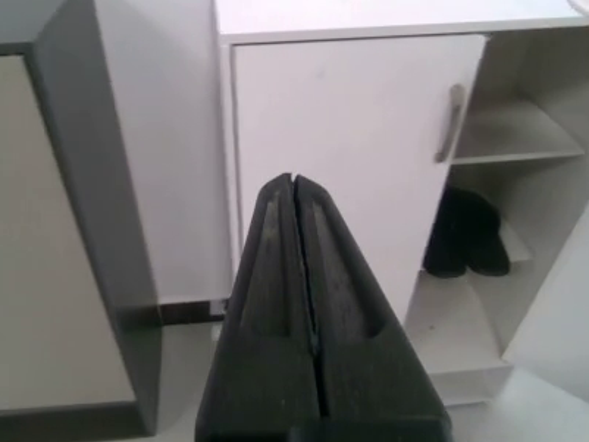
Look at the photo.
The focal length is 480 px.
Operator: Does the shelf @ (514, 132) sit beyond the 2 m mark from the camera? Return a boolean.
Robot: false
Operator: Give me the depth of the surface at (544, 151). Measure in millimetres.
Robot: 611 mm
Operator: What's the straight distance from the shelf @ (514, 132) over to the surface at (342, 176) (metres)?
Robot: 0.283 m
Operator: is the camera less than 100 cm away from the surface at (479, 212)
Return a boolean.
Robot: true
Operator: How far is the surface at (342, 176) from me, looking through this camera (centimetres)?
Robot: 49.9 cm
